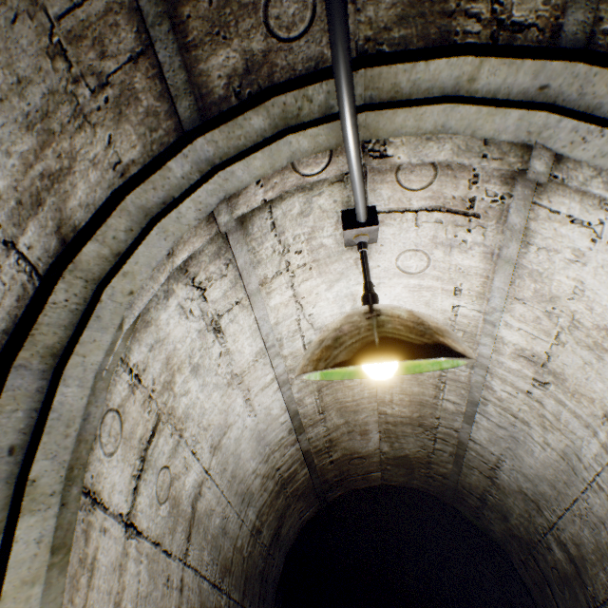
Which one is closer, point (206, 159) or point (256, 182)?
point (206, 159)

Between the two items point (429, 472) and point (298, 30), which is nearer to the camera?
point (298, 30)

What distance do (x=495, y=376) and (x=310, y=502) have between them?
1.49 meters

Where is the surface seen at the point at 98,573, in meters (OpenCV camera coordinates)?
(-0.55, 0.73, 0.82)

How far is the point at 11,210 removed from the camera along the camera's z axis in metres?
0.60

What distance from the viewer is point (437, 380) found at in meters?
1.41

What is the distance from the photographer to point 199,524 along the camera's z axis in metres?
1.25

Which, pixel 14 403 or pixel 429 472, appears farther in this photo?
pixel 429 472

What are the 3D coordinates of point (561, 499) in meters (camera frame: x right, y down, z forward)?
(1.14, 0.86, 1.34)

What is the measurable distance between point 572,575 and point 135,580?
192 centimetres

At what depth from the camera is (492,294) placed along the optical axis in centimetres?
104

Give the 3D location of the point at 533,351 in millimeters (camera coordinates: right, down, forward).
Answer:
(829, 170, 1099)

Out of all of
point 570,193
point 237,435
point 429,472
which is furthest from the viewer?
point 429,472

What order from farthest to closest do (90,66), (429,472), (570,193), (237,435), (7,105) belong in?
1. (429,472)
2. (237,435)
3. (570,193)
4. (90,66)
5. (7,105)

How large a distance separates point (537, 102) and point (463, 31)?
23cm

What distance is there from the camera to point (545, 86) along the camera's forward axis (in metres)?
0.65

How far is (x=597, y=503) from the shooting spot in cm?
119

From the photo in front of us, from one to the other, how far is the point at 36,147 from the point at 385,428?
1817mm

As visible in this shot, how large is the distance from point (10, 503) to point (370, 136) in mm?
1156

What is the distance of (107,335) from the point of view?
760 millimetres

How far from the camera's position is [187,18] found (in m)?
0.65

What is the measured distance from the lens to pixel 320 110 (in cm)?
75

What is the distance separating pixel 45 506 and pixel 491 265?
1340 mm
